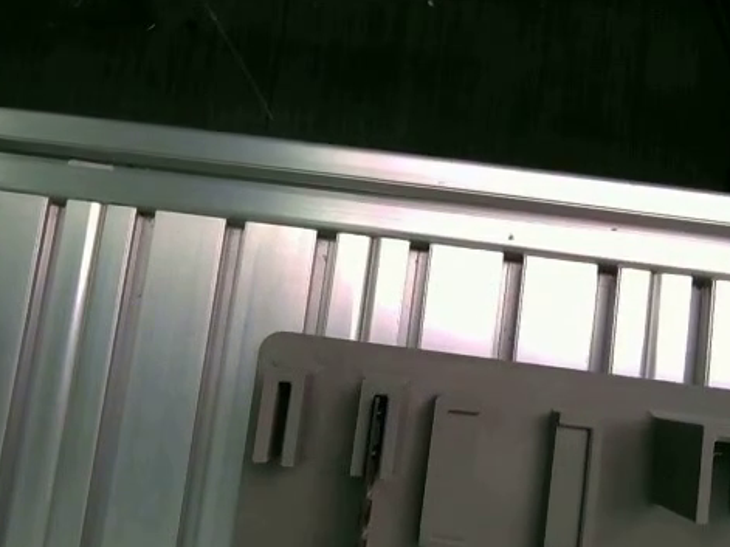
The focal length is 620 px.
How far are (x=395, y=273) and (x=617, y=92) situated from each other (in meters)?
0.955

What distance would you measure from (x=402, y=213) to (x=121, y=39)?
1.017 meters

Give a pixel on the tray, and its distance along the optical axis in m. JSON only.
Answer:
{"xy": [626, 540], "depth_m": 0.234}

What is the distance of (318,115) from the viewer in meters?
1.061

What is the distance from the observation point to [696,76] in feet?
3.468

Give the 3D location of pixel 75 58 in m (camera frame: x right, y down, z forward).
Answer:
(-0.504, -0.373, 1.095)

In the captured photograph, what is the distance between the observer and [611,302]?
254mm

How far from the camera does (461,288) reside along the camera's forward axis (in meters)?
0.255

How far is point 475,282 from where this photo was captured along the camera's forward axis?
0.255 m

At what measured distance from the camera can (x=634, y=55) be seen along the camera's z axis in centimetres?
106.7

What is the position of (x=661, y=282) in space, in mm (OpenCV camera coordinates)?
(124, 4, 254)

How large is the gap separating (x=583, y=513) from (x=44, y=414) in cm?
22.0

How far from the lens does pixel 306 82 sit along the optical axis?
3.515 feet

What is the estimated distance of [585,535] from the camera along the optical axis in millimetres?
223

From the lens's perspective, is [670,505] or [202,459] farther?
[202,459]

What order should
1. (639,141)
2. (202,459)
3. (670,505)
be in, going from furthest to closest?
(639,141) → (202,459) → (670,505)

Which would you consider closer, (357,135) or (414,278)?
(414,278)

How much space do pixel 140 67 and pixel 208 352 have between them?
97.4 cm
